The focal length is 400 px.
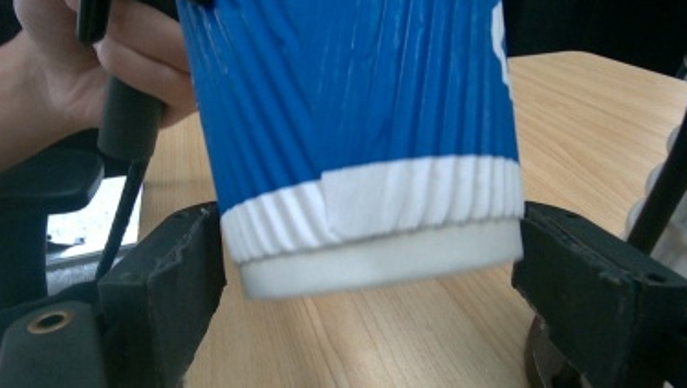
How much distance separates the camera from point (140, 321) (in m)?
0.062

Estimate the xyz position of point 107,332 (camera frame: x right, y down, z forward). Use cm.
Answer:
(-3.7, 2.2, 6.1)

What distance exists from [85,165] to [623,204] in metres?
0.431

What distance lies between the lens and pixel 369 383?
16.3cm

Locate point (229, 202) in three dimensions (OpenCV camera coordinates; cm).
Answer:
(-2.1, 0.2, 7.2)

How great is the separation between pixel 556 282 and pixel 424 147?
0.041 m

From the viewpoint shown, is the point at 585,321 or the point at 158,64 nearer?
the point at 585,321

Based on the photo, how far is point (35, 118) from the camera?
199 mm

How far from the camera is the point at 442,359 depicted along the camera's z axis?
0.566ft

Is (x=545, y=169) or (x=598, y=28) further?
(x=598, y=28)

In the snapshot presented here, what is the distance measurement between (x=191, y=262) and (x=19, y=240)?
1.156 ft

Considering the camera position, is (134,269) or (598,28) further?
(598,28)

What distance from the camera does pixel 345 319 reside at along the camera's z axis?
0.624 ft

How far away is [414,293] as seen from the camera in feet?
0.670

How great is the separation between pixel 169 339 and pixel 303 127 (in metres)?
0.043

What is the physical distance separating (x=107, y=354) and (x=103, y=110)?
0.146 meters

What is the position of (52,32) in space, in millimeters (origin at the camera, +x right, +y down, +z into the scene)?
(-123, -68, 165)

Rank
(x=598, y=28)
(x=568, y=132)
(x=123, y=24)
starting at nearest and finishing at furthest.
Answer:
(x=123, y=24), (x=568, y=132), (x=598, y=28)

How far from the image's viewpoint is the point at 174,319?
69 millimetres

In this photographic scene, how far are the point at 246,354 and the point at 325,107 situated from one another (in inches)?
5.74

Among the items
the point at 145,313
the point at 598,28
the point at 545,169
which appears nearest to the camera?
the point at 145,313

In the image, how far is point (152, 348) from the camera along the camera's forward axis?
0.063 m

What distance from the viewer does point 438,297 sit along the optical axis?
0.202 m
